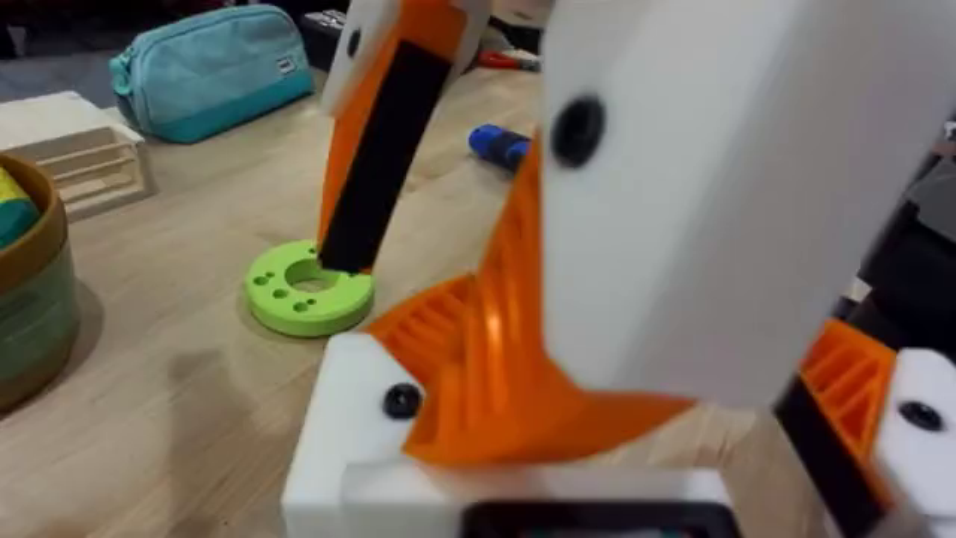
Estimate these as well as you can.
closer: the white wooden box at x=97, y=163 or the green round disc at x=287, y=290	The green round disc.
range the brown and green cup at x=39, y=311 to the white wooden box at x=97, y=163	206 mm.
